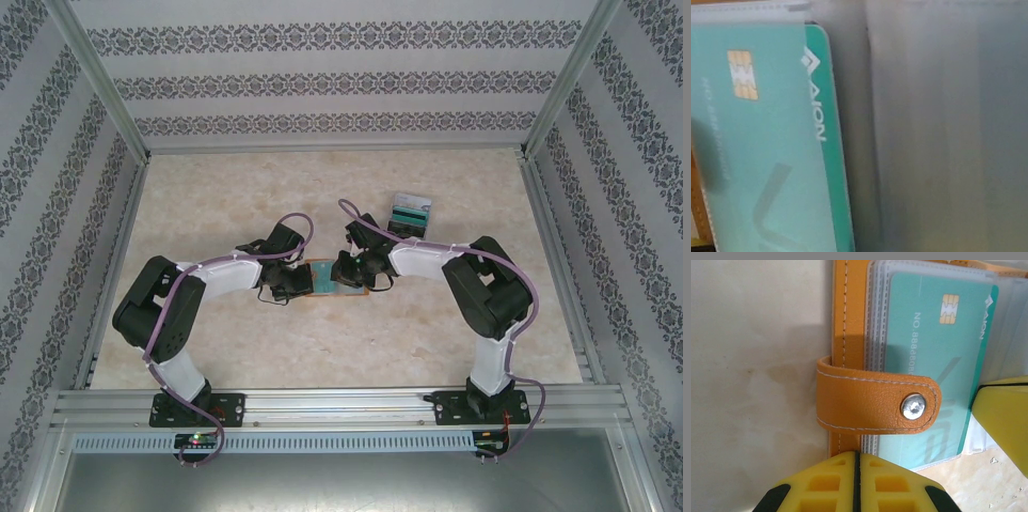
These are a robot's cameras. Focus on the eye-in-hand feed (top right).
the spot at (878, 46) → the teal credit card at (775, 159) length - 3.6 cm.
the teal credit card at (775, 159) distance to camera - 9.6 cm.
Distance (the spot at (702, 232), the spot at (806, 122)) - 7.7 cm.
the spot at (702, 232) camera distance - 14.2 cm.
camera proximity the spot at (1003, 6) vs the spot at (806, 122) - The spot at (1003, 6).
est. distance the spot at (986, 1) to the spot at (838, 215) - 5.0 cm.
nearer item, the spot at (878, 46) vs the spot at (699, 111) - The spot at (878, 46).
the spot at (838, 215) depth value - 8.9 cm.
